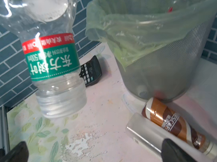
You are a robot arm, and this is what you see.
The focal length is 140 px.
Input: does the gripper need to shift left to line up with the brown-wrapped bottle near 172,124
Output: no
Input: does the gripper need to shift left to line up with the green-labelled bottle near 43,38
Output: yes
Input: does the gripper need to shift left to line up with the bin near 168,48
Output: no
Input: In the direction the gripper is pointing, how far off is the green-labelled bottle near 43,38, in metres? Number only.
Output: 0.029
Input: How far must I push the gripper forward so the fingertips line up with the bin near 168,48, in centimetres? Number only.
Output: 18.1
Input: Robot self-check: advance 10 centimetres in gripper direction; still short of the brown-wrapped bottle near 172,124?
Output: yes
